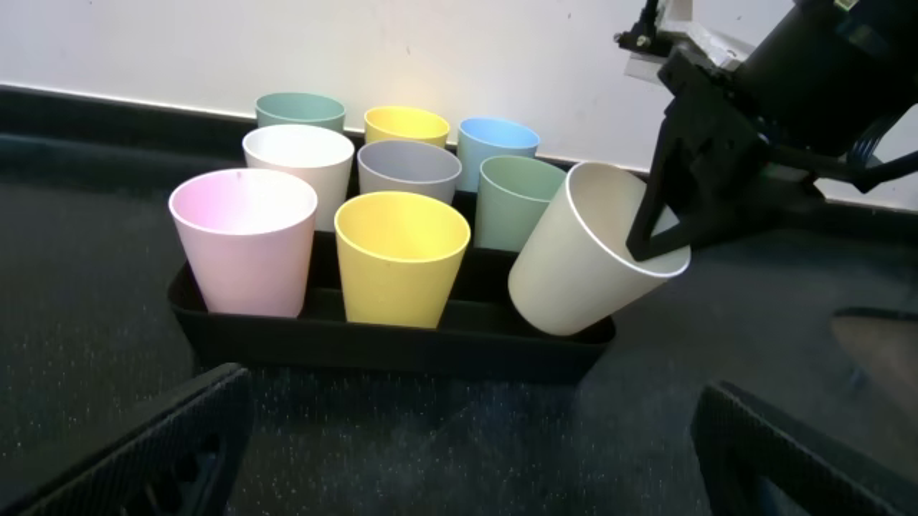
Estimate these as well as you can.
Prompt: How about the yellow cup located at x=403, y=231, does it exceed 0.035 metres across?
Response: yes

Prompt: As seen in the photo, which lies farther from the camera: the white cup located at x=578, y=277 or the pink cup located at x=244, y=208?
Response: the pink cup

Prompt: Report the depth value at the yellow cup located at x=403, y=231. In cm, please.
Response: 29.7 centimetres

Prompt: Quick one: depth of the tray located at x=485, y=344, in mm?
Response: 277 millimetres

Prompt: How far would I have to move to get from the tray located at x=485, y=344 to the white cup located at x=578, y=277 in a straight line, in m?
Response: 0.069 metres

